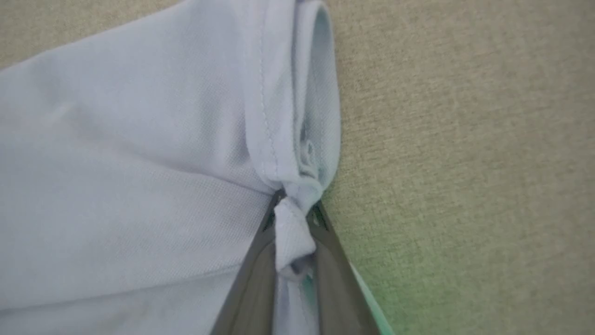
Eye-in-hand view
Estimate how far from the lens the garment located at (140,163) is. Around 3.8 inches.
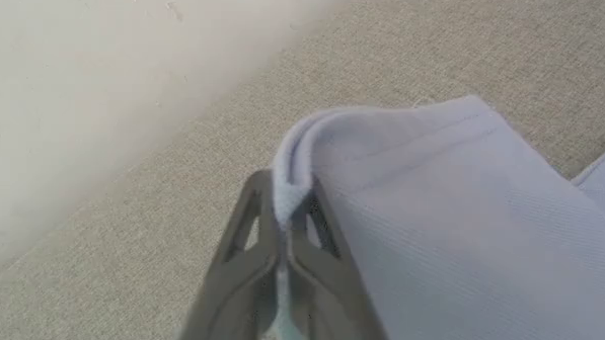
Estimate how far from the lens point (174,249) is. Around 10.5 inches.
